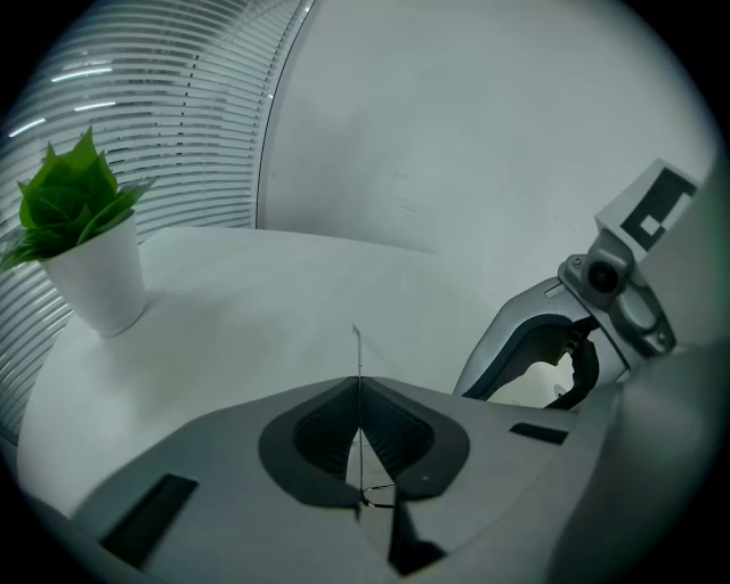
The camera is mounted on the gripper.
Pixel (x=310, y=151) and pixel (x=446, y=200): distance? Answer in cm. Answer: 48.9
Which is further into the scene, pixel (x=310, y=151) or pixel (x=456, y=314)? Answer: pixel (x=310, y=151)
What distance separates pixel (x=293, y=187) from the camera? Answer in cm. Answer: 51.8
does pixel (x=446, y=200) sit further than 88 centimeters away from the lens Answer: no
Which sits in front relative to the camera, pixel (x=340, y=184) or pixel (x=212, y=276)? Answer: pixel (x=212, y=276)
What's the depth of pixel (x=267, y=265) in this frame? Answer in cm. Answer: 24.2
